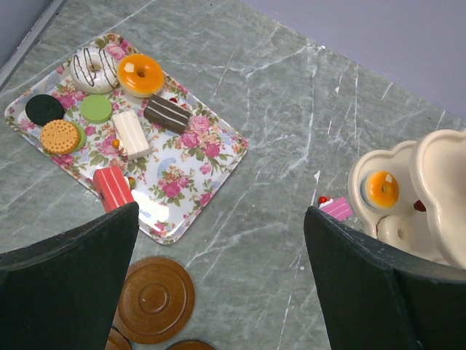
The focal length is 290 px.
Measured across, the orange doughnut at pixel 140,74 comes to 6.7 cm.
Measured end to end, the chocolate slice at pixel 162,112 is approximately 6.5 cm.
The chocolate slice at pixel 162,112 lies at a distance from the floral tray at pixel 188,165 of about 8.9 cm.
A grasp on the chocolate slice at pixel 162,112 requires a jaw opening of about 3.8 cm.
